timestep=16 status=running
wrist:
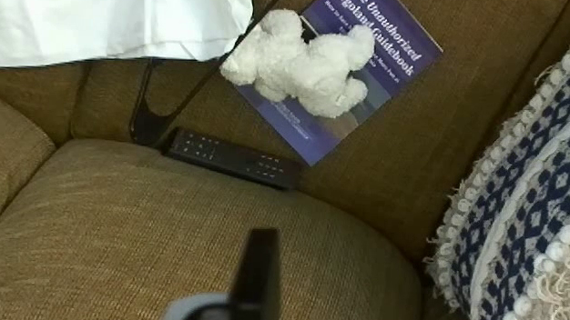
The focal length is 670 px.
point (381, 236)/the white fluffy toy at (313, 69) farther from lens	Point (381, 236)
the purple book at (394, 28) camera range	83.0cm
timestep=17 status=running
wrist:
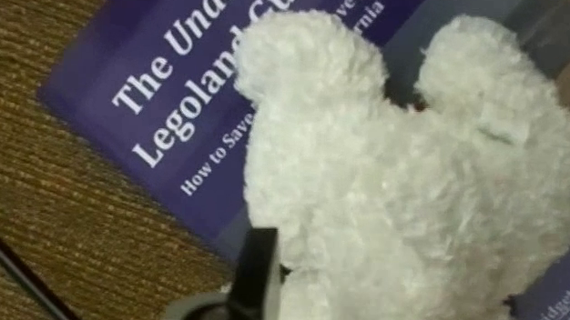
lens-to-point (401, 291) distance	18.5cm
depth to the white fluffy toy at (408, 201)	18.1cm
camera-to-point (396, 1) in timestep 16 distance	82.0cm
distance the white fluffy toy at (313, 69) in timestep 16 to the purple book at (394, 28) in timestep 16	12.1cm
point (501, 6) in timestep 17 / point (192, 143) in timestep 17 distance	12.3cm
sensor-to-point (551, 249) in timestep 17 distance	19.7cm
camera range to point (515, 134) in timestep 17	19.0cm
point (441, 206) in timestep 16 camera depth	91.2cm
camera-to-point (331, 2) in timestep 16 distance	83.3cm
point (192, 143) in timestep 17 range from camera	25.7cm
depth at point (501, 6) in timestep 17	23.3cm
